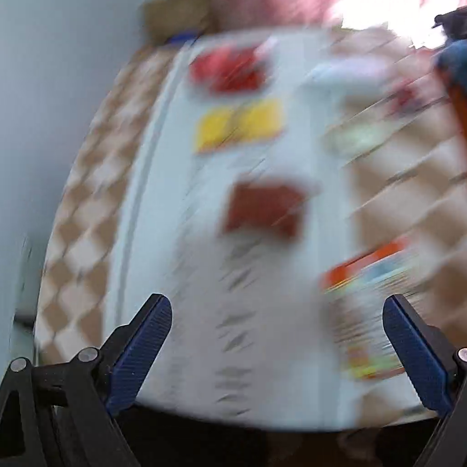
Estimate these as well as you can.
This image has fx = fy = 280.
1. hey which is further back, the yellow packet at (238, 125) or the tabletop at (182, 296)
yellow packet
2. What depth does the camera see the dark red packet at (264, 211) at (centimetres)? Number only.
28.2
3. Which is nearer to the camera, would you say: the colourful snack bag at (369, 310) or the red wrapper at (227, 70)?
colourful snack bag
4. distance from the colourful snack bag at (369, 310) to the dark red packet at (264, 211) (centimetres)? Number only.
14.0
